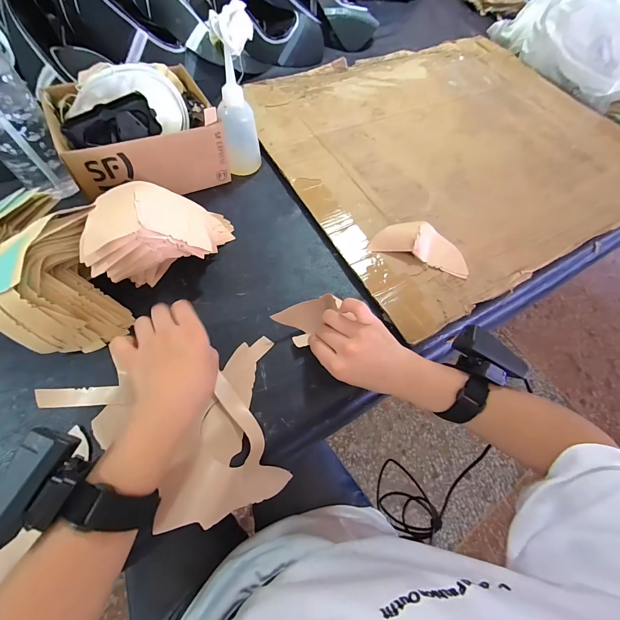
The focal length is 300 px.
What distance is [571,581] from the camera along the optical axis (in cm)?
20.7

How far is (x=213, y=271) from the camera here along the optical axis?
1.371ft

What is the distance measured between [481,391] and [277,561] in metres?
0.30

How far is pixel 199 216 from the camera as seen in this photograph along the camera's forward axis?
0.39 metres

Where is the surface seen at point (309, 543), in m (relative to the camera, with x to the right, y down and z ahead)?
(0.000, 0.285, 0.362)

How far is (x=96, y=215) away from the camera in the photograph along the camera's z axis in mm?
301

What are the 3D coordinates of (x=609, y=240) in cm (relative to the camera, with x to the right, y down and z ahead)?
(52.0, -12.1, 51.5)

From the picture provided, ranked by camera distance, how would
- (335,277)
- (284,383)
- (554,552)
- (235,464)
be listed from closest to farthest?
(554,552) < (235,464) < (284,383) < (335,277)

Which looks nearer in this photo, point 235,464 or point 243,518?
point 235,464

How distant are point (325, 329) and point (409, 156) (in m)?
0.42

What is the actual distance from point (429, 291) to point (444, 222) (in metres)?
0.14

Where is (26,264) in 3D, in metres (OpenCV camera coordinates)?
(-0.285, -0.046, 0.299)

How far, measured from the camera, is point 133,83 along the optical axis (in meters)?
0.40

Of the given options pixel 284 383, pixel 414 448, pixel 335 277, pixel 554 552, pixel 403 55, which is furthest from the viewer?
pixel 414 448

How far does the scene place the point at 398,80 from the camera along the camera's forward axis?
2.180 feet

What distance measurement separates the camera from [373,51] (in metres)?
0.75

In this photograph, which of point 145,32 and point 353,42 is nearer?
point 145,32

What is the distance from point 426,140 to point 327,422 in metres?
0.56

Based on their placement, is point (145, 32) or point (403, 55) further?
point (403, 55)

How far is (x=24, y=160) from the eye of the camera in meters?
0.40

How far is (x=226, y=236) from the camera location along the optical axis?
441 mm

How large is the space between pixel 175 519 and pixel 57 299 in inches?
10.01

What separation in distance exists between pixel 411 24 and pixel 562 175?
66.7 centimetres
